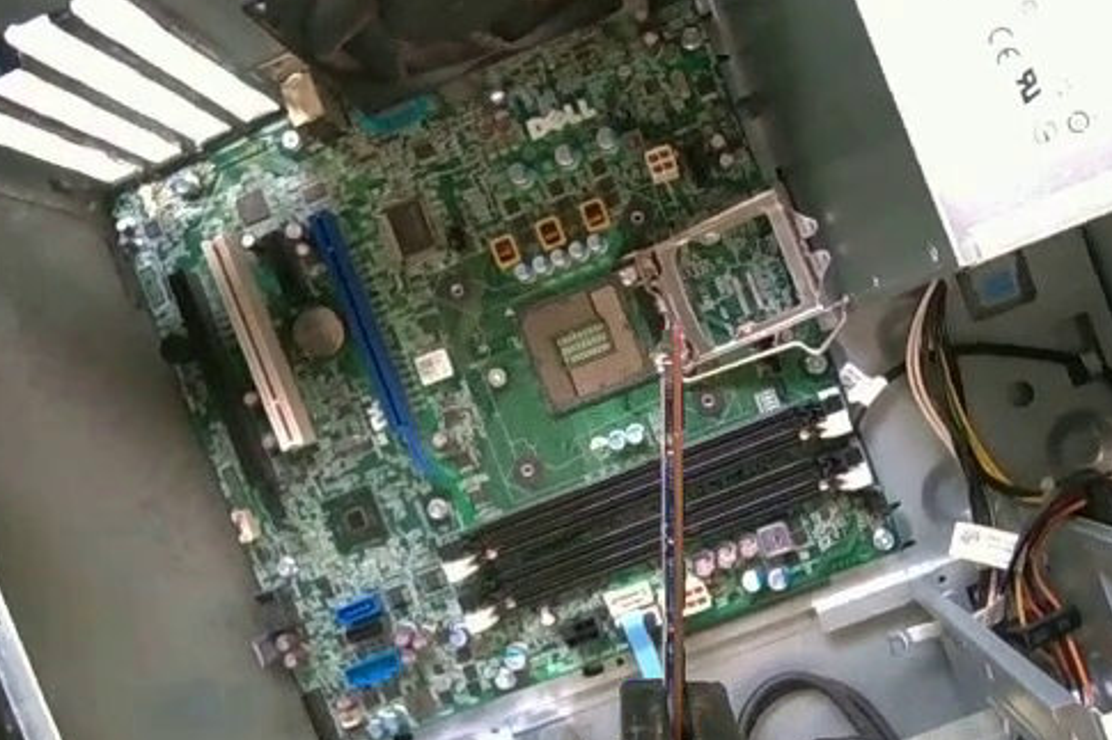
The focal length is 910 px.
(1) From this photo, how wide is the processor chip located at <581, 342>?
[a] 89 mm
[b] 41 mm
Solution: b
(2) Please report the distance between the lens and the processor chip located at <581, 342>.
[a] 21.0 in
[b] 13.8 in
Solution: b
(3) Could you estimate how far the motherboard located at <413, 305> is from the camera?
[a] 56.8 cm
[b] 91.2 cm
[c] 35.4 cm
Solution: c
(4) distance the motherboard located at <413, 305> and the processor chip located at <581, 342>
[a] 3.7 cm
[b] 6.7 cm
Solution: b
